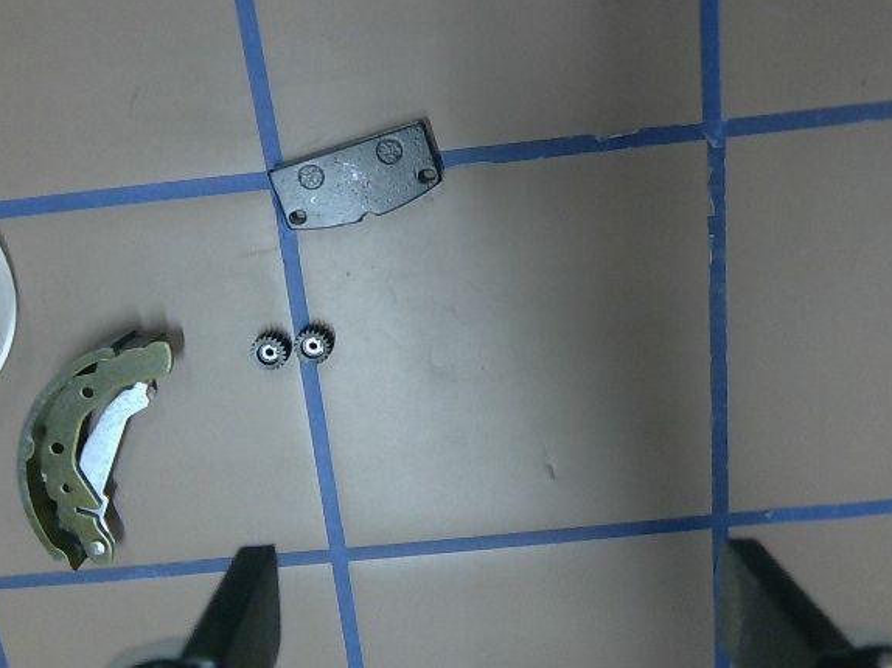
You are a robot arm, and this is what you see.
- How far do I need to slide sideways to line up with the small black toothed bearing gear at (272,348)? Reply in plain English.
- 11.0 centimeters left or so.
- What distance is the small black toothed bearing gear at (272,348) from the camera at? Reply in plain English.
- 41.9 centimeters from the camera.
